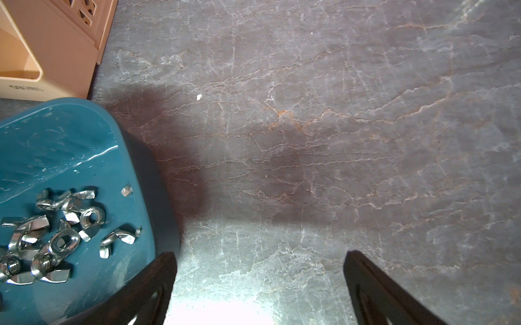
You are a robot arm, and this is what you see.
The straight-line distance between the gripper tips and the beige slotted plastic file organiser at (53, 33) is 10.0 inches.
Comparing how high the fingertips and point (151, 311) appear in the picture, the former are higher.
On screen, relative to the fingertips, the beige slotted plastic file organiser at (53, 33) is higher.
